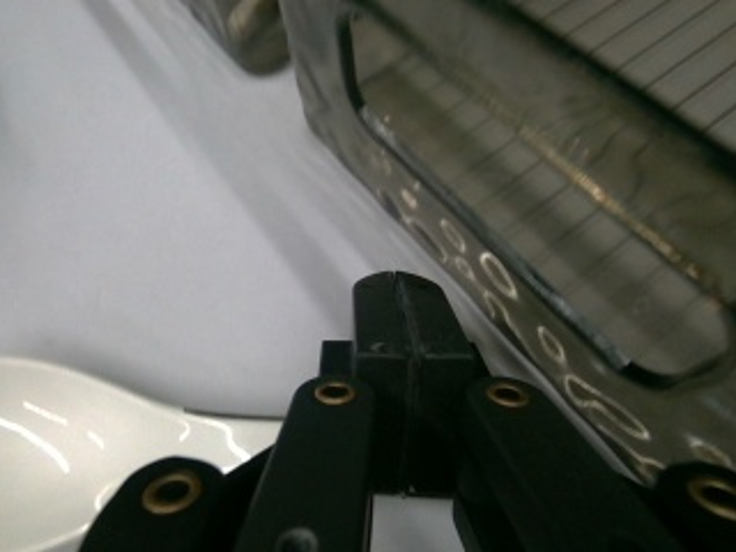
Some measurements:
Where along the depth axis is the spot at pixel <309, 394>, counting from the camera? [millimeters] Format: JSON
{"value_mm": 68}

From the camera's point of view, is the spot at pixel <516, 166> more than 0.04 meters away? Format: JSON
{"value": true}

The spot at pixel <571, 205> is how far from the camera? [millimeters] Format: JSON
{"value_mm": 73}

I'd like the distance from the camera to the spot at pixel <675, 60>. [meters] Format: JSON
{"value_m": 0.157}

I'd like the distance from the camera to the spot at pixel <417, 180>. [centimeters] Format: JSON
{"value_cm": 11.1}

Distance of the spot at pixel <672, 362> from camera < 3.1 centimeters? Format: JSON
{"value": false}

